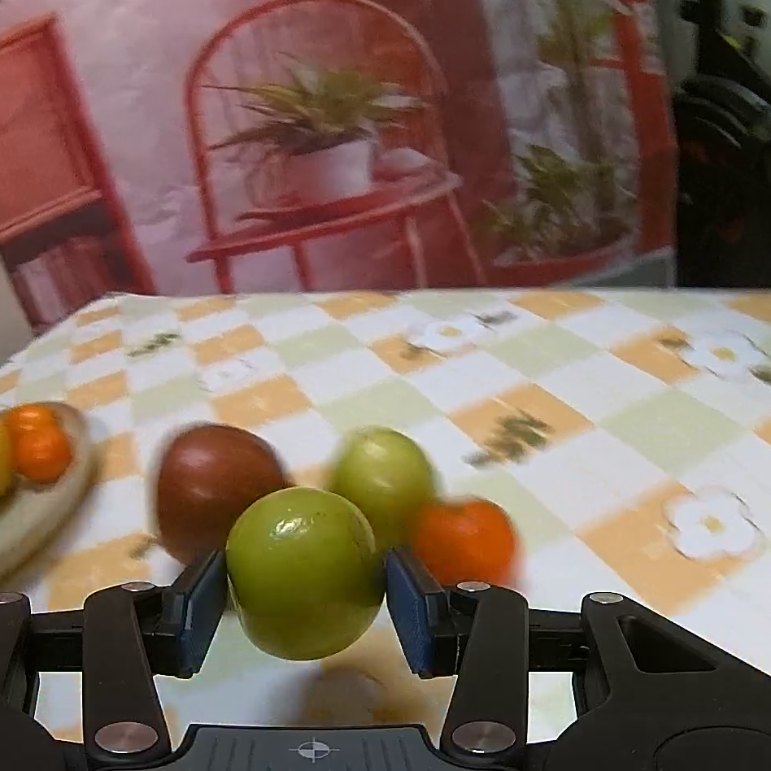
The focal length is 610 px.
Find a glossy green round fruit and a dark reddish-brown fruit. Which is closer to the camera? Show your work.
Glossy green round fruit: at (304, 566), depth ≈ 13.4 cm
Dark reddish-brown fruit: at (214, 471), depth ≈ 22.8 cm
Compare the depths: 13.4 < 22.8
Closer: glossy green round fruit
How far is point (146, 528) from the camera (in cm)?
29.4
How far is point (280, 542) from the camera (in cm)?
13.7
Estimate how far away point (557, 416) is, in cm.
28.4
